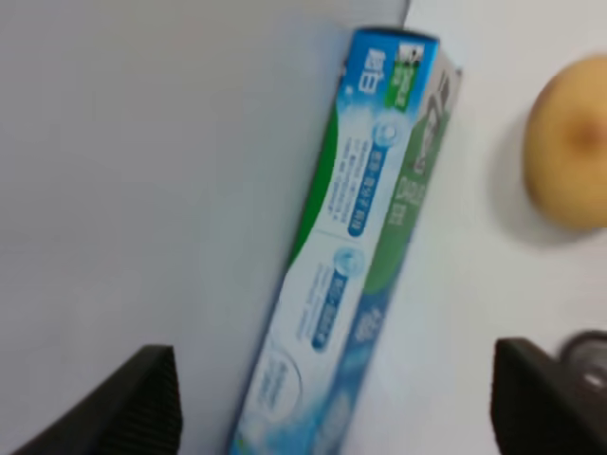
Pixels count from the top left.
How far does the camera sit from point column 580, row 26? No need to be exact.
Roughly 10in
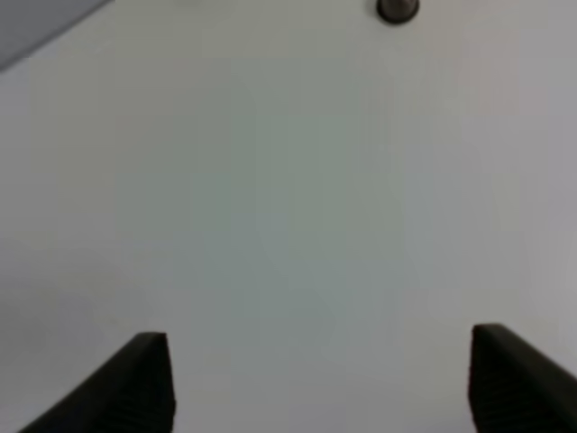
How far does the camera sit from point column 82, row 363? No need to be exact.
Roughly 15in
